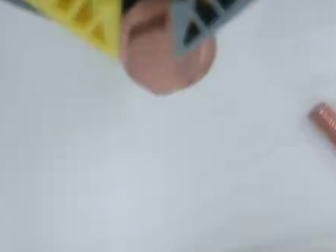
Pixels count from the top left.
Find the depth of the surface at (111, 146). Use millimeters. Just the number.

291

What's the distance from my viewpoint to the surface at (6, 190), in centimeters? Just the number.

26.5

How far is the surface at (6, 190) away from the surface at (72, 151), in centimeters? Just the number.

5.7

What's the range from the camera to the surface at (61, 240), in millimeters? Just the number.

252

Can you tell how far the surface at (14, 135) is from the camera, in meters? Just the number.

0.286

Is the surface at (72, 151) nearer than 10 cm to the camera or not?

No.

